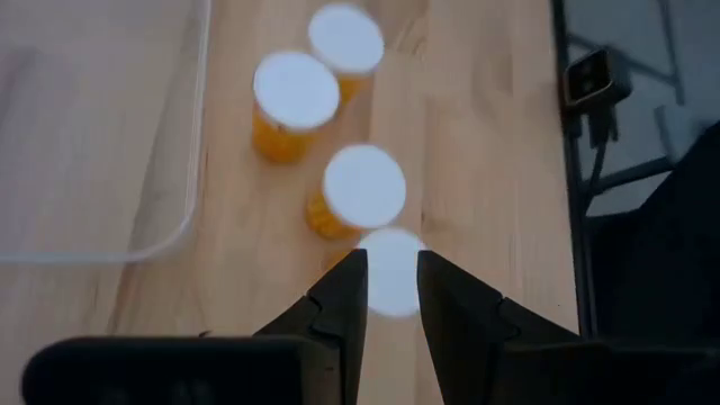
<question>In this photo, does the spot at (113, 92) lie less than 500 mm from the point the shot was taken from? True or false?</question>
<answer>True</answer>
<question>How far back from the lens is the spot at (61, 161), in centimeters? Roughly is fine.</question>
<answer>20 cm</answer>
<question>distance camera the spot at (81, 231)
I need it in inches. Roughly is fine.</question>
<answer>8 in</answer>
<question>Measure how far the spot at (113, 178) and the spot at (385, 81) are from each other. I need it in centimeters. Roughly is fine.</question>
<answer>20 cm</answer>
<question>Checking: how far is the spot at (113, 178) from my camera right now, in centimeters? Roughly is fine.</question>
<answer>21 cm</answer>
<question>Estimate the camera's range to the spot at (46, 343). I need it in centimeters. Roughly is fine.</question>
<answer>18 cm</answer>
